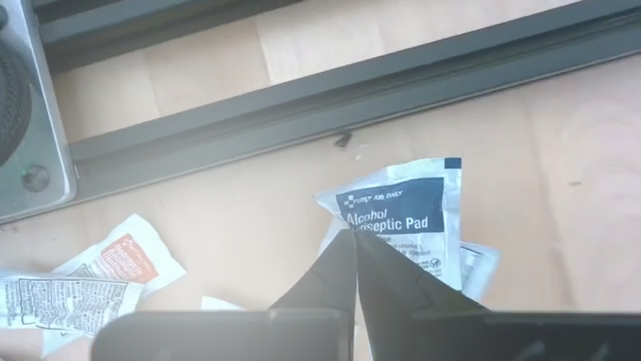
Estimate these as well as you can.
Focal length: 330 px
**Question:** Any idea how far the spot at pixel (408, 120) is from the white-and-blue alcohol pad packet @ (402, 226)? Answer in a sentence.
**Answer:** The distance separating the spot at pixel (408, 120) and the white-and-blue alcohol pad packet @ (402, 226) is roughly 1.6 inches.

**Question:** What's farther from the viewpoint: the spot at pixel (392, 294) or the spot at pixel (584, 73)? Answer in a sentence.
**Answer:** Ranking the spot at pixel (392, 294) and the spot at pixel (584, 73) by depth, the farther comes out as the spot at pixel (584, 73).

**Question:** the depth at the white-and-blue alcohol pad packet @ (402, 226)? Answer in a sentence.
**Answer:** The distance between the camera and the white-and-blue alcohol pad packet @ (402, 226) comes out to 4.5 inches.

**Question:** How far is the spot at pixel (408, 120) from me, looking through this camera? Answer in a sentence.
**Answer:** The spot at pixel (408, 120) is at a depth of 4.9 inches.

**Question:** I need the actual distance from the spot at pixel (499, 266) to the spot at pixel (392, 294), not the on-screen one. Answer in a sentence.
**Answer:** The direct distance between the spot at pixel (499, 266) and the spot at pixel (392, 294) works out to 3.1 inches.

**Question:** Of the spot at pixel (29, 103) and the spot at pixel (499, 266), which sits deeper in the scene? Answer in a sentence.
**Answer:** As for the spot at pixel (29, 103) and the spot at pixel (499, 266), the farther away is the spot at pixel (499, 266).

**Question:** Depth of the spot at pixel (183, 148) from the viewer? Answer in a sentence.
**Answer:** The camera is separated from the spot at pixel (183, 148) by 4.3 inches.

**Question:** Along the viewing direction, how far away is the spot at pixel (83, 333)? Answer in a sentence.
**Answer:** The depth at the spot at pixel (83, 333) is 4.9 inches.

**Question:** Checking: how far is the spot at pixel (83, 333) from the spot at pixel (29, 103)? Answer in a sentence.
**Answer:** The distance separating the spot at pixel (83, 333) and the spot at pixel (29, 103) is roughly 3.4 inches.

